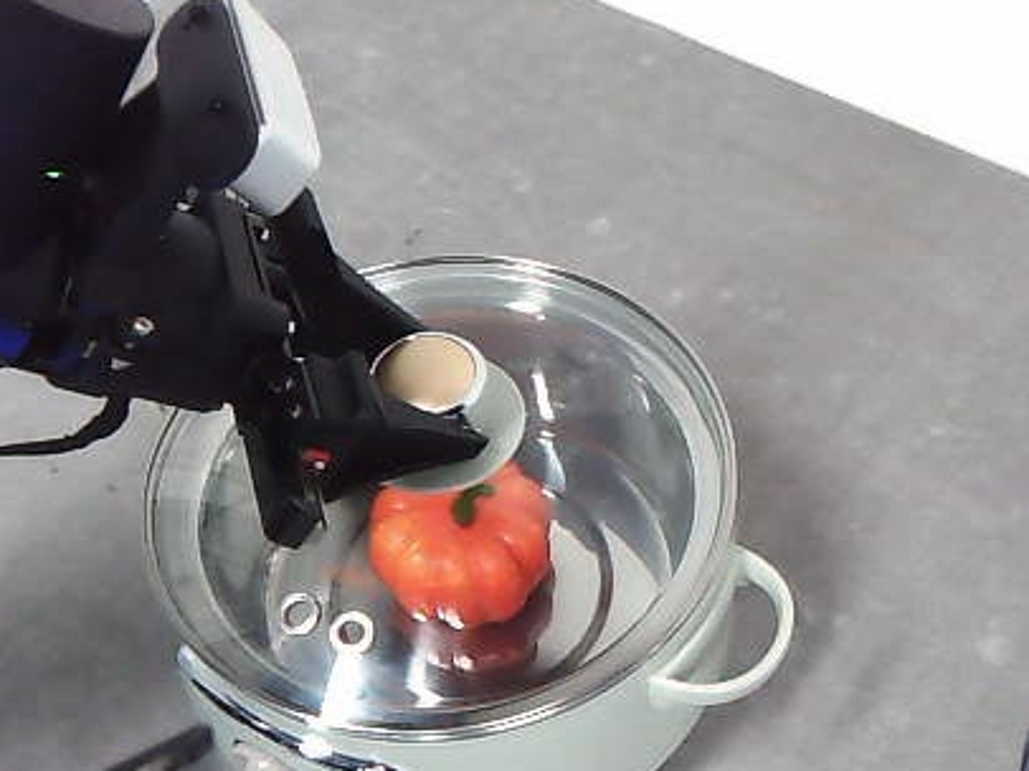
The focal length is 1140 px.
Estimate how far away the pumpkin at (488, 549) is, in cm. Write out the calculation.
Actual span: about 8.0 cm
Opposite edges: (375, 575), (551, 536)
Apparent span = sqrt((551 - 375)^2 + (575 - 536)^2) = 180 px
Distance from the camera = focal length * actual span / apparent span = 1140 * 8.0 / 180 = 50.7 cm
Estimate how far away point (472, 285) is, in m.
0.519
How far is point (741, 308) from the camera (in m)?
0.709
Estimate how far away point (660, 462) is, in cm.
52.1
